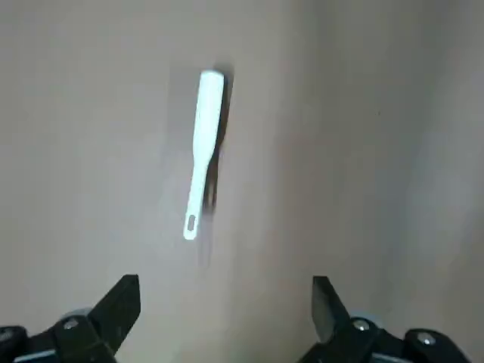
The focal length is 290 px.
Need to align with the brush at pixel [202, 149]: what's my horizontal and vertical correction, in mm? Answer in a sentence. Before approaching the brush at pixel [202, 149], the arm must first move 64 millimeters to the left and 68 millimeters up.
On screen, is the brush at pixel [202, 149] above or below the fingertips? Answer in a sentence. In the photo, the brush at pixel [202, 149] is above the fingertips.
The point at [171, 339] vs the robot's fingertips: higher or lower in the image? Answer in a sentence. In the image, the point at [171, 339] appears lower than the robot's fingertips.
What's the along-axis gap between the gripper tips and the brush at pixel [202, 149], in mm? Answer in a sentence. Counting only the direction the gripper points, the brush at pixel [202, 149] is ahead of the jaw tips by 335 millimeters.
